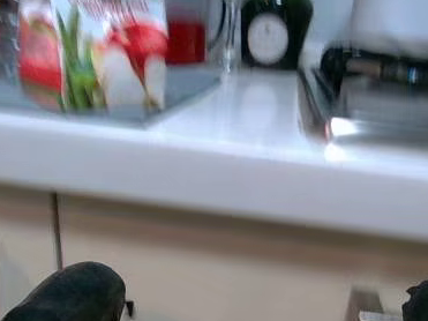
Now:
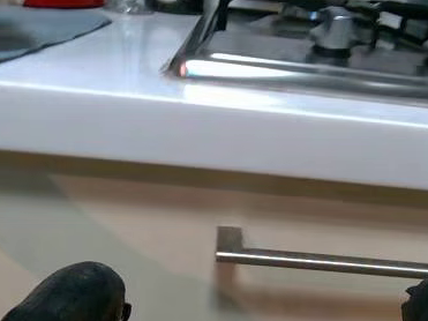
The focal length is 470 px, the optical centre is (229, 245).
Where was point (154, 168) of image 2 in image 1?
[297, 228]
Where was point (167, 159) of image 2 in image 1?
[318, 222]
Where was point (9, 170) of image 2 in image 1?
[154, 223]
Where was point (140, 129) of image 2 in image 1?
[295, 192]
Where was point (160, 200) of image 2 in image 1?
[299, 260]
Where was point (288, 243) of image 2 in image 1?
hidden
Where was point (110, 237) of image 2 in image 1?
[241, 293]
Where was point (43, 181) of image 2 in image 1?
[185, 236]
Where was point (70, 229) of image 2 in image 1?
[204, 283]
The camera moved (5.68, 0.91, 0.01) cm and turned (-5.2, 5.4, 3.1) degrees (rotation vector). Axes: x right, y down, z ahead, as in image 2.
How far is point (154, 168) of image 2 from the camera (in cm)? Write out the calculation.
Match in image 1: (297, 228)
Lens distortion: small
Without the rotation = (297, 228) rotated by (5.2, -5.4, -3.1) degrees = (250, 183)
Shift in x = 250 - 154 = 96 px
Pixels from centre = 250 - 229 = 21 px
Depth = (focal length × move right - pixels from centre × move ahead) / shift = (470 × 5.68 - 21 × 0.01) / 96 = (2669.6 - 0.21) / 96 = 2669.39 / 96 = 27.8 cm
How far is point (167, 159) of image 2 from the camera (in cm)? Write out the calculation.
Match in image 1: (318, 222)
Lens distortion: small
Without the rotation = (318, 222) rotated by (5.2, -5.4, -3.1) degrees = (271, 176)
Shift in x = 271 - 167 = 104 px
Pixels from centre = 271 - 229 = 42 px
Depth = (focal length × move right - pixels from centre × move ahead) / shift = (470 × 5.68 - 42 × 0.01) / 104 = (2669.6 - 0.42) / 104 = 2669.18 / 104 = 25.7 cm
